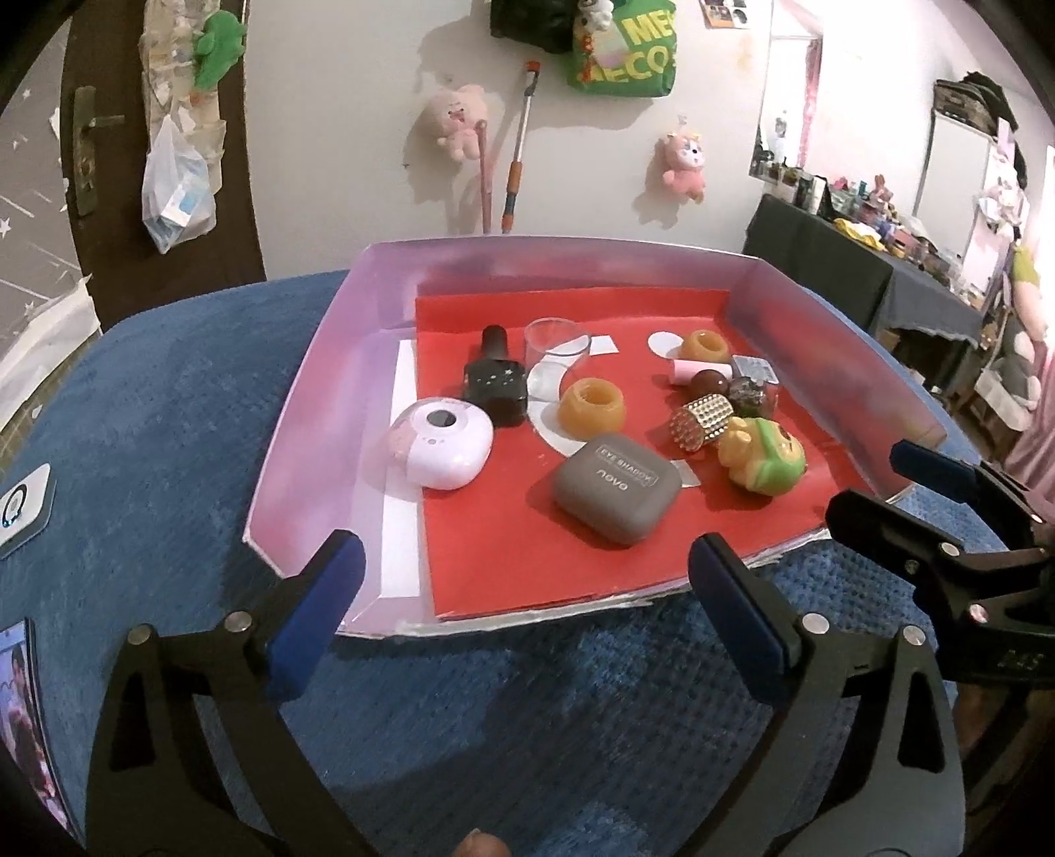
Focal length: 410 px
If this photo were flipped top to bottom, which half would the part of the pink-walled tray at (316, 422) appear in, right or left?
Left
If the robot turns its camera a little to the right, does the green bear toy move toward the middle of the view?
Yes
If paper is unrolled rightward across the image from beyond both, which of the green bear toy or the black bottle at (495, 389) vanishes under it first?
The black bottle
